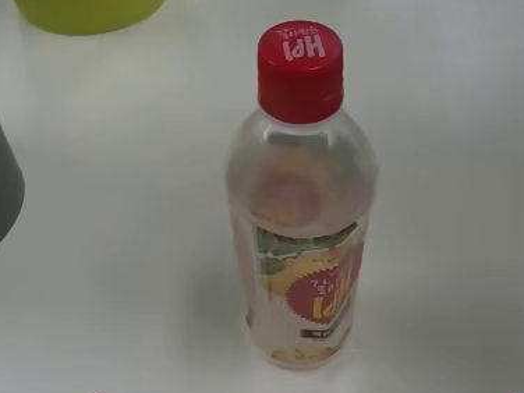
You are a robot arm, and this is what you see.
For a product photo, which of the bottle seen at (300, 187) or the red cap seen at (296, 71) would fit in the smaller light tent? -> The red cap
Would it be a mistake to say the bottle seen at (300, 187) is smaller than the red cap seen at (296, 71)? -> Yes
